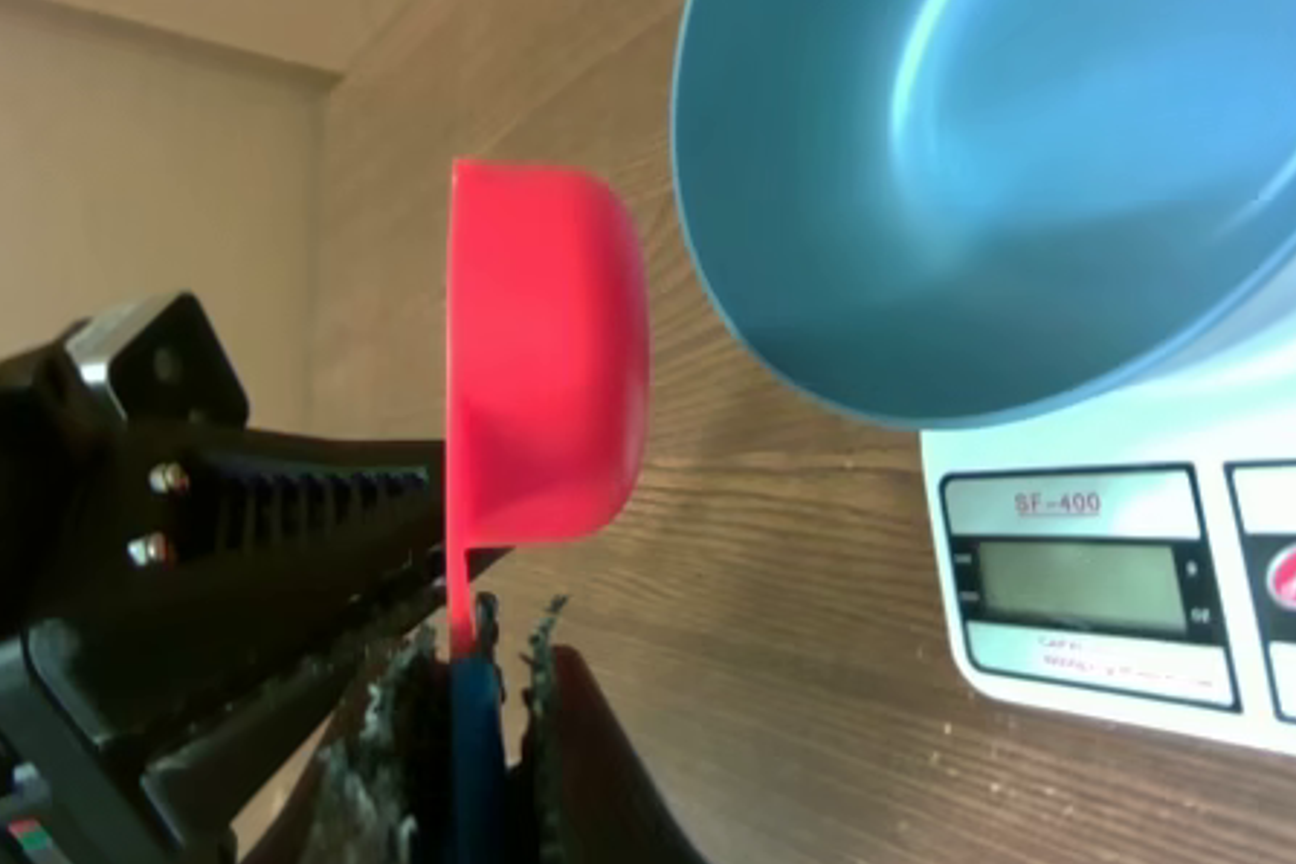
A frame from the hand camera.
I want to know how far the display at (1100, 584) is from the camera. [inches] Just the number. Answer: 9.1
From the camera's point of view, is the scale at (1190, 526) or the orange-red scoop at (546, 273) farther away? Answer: scale
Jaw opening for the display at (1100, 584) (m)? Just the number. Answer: 0.020
